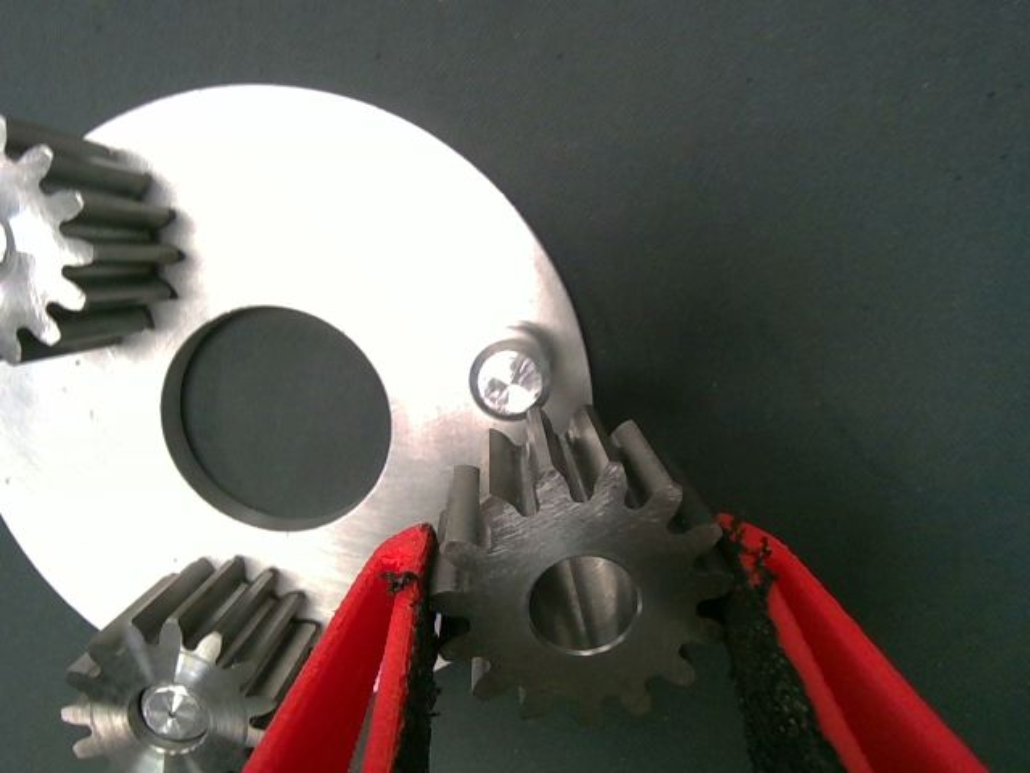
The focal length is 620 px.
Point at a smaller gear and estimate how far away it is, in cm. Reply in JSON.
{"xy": [84, 256], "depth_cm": 10.1}
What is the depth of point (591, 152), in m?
0.129
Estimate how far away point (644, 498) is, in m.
0.080
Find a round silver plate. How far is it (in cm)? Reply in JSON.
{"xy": [324, 208], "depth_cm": 12.4}
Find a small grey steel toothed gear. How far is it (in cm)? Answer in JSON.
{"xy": [570, 583], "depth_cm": 9.2}
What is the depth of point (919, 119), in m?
0.129
